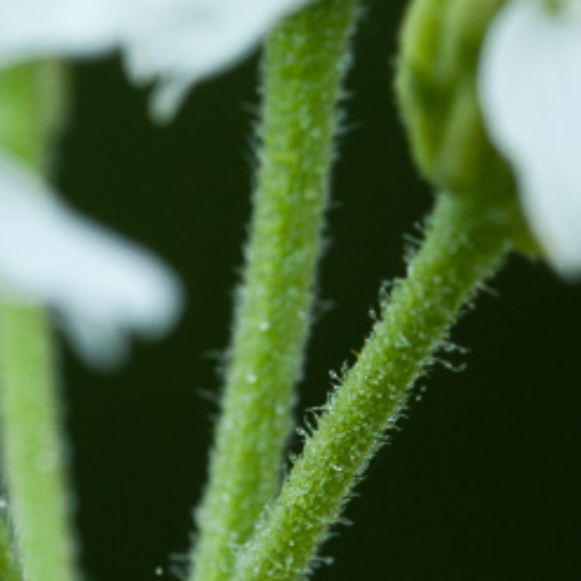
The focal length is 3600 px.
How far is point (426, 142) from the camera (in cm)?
5.8
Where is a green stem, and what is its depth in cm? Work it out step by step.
Pixel: (276, 276)
Edges: (224, 577), (323, 3)
Apparent span = √((323 − 224)² + (577 − 3)²) = 582 px
Physical span ≈ 1.0 cm
Depth = focal length × physical span ÷ apparent span = 3600 × 1.0 ÷ 582 = 6.2 cm
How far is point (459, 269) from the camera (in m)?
0.059
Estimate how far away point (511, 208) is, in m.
0.057
